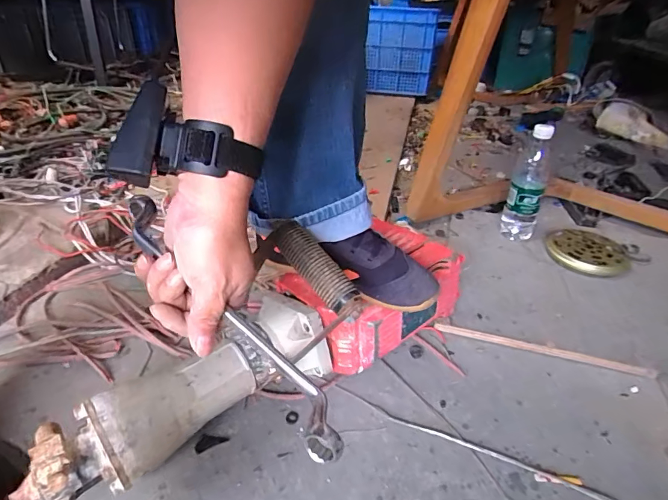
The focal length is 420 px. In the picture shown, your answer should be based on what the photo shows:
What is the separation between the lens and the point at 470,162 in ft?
4.59

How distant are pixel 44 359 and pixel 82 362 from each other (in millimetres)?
58

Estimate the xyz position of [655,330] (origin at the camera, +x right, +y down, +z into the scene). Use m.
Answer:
(0.505, 0.126, 0.665)

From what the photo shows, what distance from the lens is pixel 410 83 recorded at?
208.8cm

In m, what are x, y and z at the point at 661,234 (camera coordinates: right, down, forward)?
(0.769, -0.036, 0.994)

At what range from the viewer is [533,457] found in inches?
19.19

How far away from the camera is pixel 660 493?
0.45 m

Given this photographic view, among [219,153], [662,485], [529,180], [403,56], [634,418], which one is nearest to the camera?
[219,153]

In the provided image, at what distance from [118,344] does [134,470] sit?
25.3 cm

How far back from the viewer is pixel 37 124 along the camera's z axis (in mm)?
1537

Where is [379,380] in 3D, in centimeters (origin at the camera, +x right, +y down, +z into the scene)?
(6.3, 18.0, 58.2)

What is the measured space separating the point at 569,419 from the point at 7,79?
2.65 metres

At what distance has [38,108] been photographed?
1.64 metres

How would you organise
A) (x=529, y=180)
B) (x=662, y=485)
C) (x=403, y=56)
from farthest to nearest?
(x=403, y=56) → (x=529, y=180) → (x=662, y=485)

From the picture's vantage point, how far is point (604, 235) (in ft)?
3.04

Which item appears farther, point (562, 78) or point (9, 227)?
point (562, 78)

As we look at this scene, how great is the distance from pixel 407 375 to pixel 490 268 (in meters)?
0.32

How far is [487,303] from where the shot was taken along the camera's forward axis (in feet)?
2.32

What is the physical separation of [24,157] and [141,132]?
1214 mm

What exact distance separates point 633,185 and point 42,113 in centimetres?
212.7

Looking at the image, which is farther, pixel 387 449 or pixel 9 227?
pixel 9 227

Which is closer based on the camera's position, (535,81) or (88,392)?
(88,392)

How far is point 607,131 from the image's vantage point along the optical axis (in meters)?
1.83
